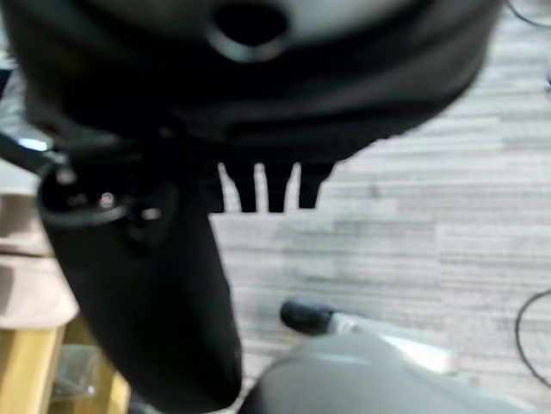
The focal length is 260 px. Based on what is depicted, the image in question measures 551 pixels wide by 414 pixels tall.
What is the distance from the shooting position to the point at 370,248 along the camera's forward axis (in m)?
0.57

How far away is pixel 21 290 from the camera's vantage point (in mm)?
357

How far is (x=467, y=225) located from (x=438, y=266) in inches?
4.33

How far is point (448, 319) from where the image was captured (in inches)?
19.76

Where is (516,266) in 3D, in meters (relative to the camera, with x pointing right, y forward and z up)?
(0.474, 0.505, -0.100)

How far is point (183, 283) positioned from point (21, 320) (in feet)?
1.45

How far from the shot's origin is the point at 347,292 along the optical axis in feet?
1.82

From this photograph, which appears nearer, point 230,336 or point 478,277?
point 230,336

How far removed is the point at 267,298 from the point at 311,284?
0.347ft

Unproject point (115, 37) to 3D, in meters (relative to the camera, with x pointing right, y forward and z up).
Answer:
(-0.026, 0.042, 0.029)

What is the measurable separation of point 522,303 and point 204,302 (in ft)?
2.13

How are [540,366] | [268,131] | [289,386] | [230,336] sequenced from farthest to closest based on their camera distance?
1. [540,366]
2. [289,386]
3. [230,336]
4. [268,131]

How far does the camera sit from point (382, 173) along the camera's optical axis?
62.2cm

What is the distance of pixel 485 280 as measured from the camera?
509 mm

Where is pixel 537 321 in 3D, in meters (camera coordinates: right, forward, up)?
(0.484, 0.469, -0.194)

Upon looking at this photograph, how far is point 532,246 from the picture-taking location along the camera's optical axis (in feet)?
1.67

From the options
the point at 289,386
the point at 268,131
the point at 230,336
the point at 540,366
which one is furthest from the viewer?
the point at 540,366

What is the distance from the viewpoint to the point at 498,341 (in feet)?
1.56

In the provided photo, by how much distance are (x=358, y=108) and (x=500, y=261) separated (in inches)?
25.16

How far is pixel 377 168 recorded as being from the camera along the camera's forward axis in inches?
24.74

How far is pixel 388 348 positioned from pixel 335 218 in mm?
467

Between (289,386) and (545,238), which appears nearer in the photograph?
(289,386)
